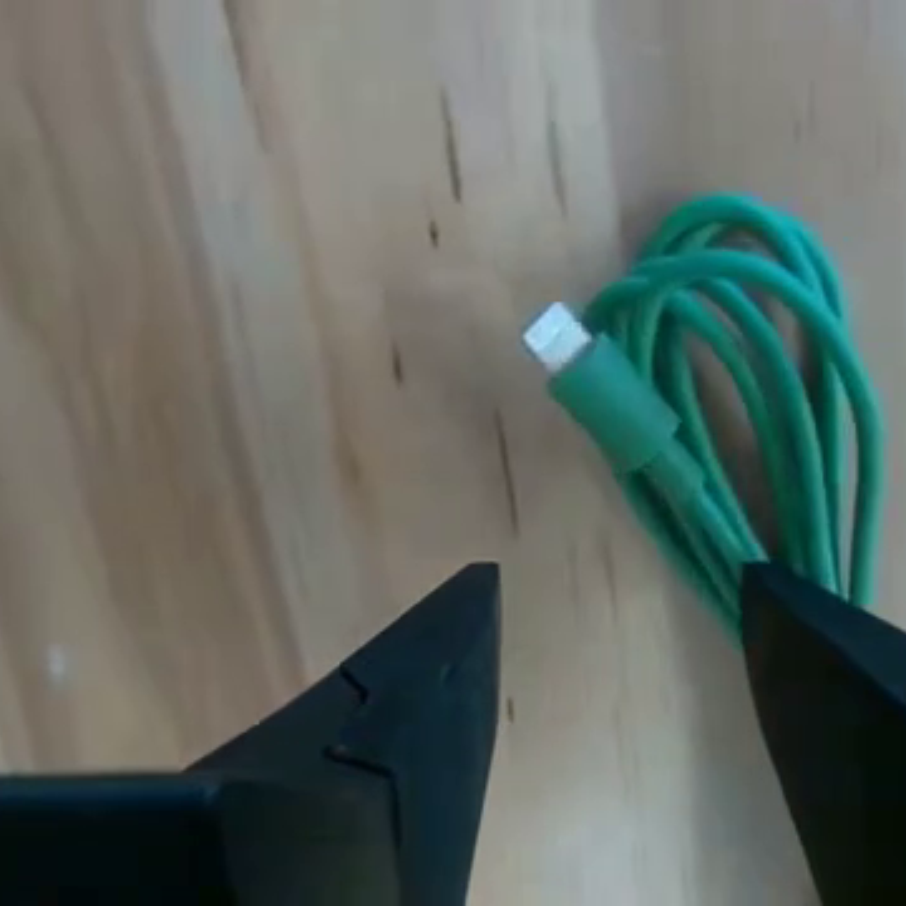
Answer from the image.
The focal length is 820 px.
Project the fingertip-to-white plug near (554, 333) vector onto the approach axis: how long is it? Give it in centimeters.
About 1.0 cm, forward only.
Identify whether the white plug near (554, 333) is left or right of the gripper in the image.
Going by the photo, left.
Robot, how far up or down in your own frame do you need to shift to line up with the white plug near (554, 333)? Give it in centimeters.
Move 3.3 cm up.
